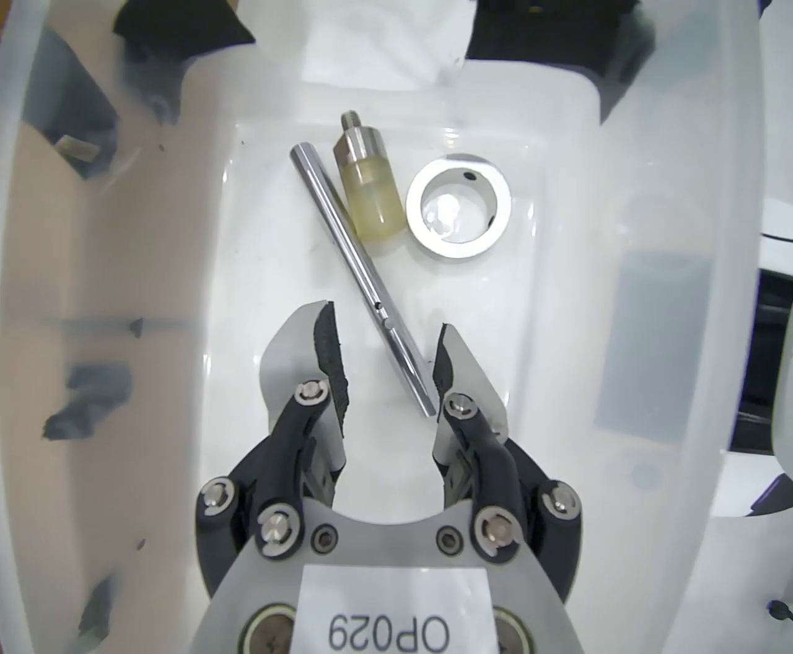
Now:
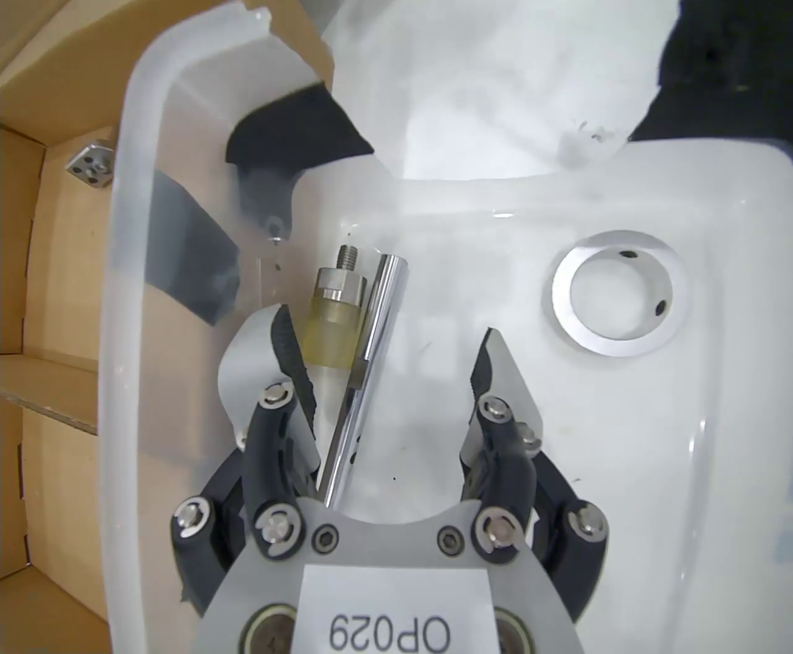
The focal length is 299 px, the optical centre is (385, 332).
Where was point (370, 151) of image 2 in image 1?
[252, 40]
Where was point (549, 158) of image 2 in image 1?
[424, 82]
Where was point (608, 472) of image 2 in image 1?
hidden
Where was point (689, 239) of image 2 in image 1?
[527, 167]
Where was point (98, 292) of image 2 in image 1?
out of view
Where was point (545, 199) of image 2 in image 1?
[418, 122]
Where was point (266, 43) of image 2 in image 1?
out of view
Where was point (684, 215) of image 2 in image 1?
[524, 146]
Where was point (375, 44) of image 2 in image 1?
out of view
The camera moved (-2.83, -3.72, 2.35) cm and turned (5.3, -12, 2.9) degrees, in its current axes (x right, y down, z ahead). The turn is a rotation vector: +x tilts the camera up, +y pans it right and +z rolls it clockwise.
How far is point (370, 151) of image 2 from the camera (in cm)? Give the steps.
Match in image 1: (252, 40)
Lens distortion: too large to triangulate
Depth by eye ≈ 10.6 cm
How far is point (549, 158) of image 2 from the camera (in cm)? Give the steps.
Match in image 1: (424, 82)
Lens distortion: too large to triangulate
Depth by eye ≈ 13.1 cm
